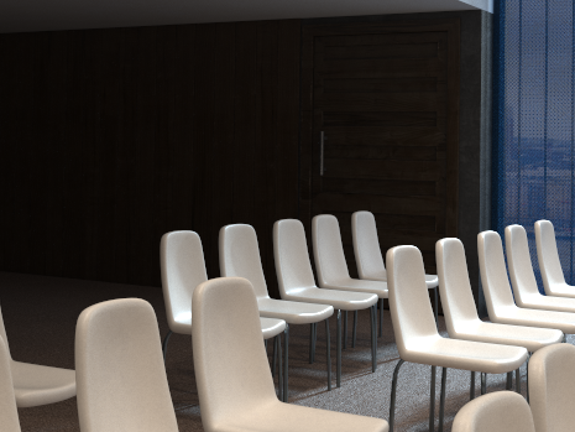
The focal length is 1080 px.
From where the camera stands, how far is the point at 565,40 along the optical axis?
865 cm

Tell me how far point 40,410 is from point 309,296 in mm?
1827

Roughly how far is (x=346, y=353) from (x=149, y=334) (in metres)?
4.22

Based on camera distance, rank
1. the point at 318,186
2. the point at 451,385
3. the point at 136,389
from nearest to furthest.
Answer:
1. the point at 136,389
2. the point at 451,385
3. the point at 318,186

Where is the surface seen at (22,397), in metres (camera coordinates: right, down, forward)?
(-0.91, 0.62, 3.72)

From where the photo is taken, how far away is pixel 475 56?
8.74 metres

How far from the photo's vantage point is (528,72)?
878 centimetres

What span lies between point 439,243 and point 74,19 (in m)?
5.36

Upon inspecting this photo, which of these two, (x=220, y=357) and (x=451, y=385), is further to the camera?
(x=451, y=385)

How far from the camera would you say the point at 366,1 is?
8.30 metres

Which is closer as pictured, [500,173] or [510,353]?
[510,353]

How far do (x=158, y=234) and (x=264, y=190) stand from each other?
1.19 metres

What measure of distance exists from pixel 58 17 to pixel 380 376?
4.78 m

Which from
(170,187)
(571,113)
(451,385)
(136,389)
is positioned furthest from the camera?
(170,187)

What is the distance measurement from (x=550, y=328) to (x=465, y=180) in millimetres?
3249

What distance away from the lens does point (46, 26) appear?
10259 millimetres

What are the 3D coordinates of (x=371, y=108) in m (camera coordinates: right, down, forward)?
(0.70, -0.91, 9.17)

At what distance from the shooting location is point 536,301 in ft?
21.7

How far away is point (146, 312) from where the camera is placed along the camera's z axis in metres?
3.13

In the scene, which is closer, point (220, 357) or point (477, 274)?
point (220, 357)

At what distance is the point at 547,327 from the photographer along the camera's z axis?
5711 mm

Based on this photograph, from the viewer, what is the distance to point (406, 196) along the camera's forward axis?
9.08 metres

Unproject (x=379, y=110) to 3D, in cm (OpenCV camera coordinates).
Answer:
(76, -89, 914)
